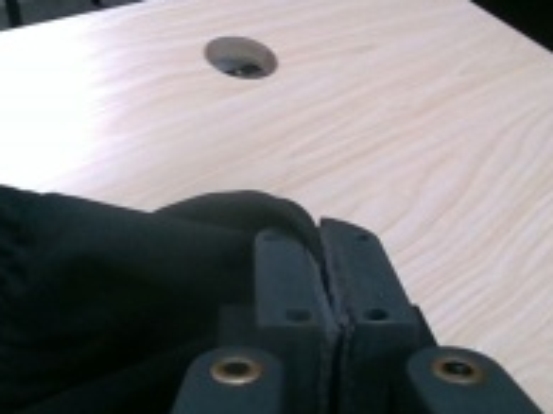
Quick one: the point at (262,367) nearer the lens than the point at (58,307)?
Yes
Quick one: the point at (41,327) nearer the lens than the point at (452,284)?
Yes
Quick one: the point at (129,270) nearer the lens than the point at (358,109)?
Yes
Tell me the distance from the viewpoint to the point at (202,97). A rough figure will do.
About 380 millimetres
